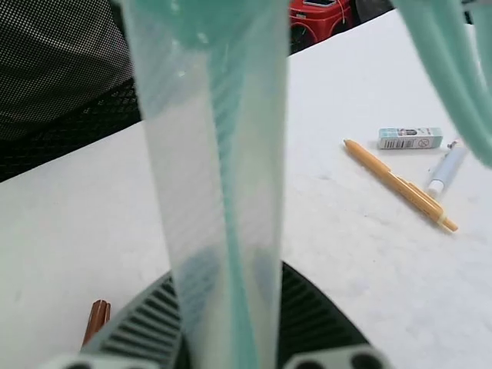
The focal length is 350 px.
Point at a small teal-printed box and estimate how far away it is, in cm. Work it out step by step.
Location: (410, 138)
Edge pixels: (410, 128), (410, 148)
Span in the image = 148 - 128 = 20 px
Actual span: about 1.7 cm
Depth = focal length * actual span / span in the image = 350 * 1.7 / 20 = 29.8 cm
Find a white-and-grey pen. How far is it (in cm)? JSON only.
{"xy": [446, 171], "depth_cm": 28.1}
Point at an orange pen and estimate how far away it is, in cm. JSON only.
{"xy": [400, 185], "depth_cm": 27.5}
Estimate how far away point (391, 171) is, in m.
0.284
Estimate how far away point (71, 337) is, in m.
0.232
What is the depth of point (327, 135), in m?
0.328
